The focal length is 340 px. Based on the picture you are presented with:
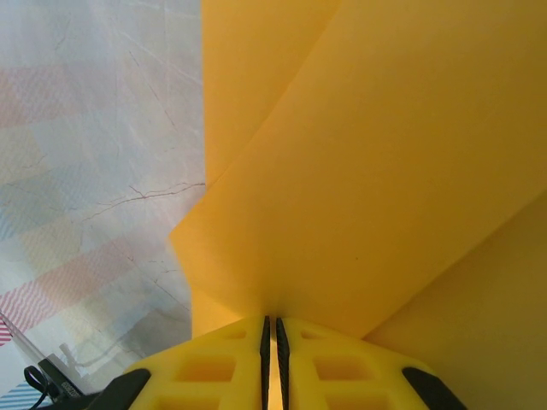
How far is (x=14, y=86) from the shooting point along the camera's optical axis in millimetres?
139

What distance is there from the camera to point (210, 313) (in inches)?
4.36

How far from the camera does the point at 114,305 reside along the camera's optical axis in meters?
0.175

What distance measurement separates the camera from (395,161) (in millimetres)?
55

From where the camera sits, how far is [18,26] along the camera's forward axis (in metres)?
0.116

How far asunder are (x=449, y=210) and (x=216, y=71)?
52 millimetres

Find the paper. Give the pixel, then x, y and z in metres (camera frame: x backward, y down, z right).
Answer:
[385, 171], at (-0.057, -0.006, 0.020)

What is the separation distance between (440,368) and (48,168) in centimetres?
17.0

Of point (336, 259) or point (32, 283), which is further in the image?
point (32, 283)

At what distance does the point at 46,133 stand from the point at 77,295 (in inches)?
4.66

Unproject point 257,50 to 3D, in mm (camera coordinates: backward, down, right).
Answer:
(-63, -29, -2)

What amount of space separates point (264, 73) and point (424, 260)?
45mm

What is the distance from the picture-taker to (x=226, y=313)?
105 millimetres

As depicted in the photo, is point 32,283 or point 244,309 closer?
point 244,309

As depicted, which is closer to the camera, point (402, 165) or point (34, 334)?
point (402, 165)

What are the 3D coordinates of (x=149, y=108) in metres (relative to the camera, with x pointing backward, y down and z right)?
(-0.090, -0.026, -0.032)

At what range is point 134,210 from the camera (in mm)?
119

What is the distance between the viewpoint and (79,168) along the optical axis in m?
0.133
